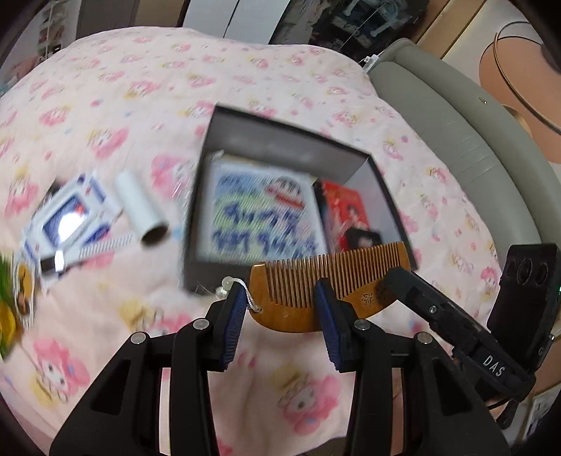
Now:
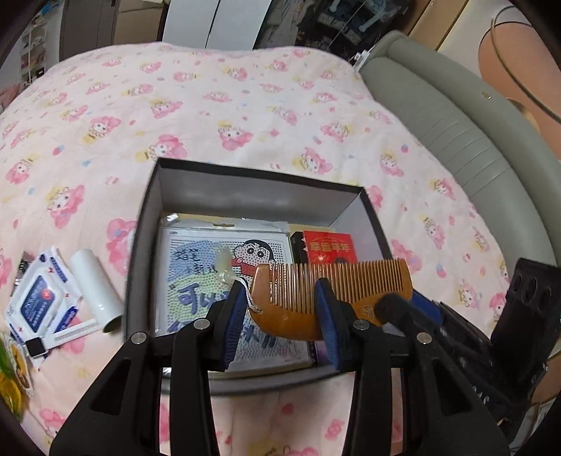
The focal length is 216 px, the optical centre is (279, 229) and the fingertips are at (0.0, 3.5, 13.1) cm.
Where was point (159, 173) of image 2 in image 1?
[214, 118]
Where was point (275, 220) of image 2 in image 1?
[299, 169]
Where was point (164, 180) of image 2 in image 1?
[216, 124]
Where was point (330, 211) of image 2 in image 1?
[344, 171]
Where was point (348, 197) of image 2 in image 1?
[358, 161]
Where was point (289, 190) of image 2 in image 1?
[312, 149]
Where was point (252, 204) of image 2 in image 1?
[281, 156]
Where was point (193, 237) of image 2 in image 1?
[234, 170]
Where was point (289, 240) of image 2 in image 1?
[312, 185]
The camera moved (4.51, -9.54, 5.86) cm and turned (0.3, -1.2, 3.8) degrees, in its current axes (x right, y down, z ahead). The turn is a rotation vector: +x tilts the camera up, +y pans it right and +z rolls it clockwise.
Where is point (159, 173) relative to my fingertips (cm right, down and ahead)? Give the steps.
In image 1: (214, 118)
Lens distortion: too large to triangulate
Depth by eye ~ 24.2 cm
Right of the camera ~ -15.4 cm
Down from the camera ~ -7.2 cm
Offset = (right, down, depth) - fingertips = (-15.4, -7.2, 24.2) - (0.0, 3.5, 13.1) = (-15.4, -10.7, 11.1) cm
Between the fingers? no
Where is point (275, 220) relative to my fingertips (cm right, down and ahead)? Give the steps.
In image 1: (299, 169)
Lens distortion: small
Without the rotation = (299, 169) rotated by (-0.3, 1.2, -3.8) degrees = (300, 169)
Disparity in y = 169 - 220 = -51 px
Pixels from centre = 169 - 229 = -60 px
Depth = (focal length * move down - pixels from centre * move ahead) / disparity = (216 * (-9.54) - (-60) * 5.86) / (-51) = (-2060.64 - (-351.6)) / (-51) = -1709.04 / (-51) = 33.5 cm
Right of the camera = (x - centre x) * depth / focal length = (275 - 279) * 33.5 / 216 = -0.6 cm
Down from the camera = (y - centre y) * depth / focal length = (220 - 229) * 33.5 / 216 = -1.4 cm
Offset = (right, down, depth) - fingertips = (-0.6, -1.4, 33.5) - (0.0, 3.5, 13.1) = (-0.6, -4.9, 20.4) cm
Between the fingers? no
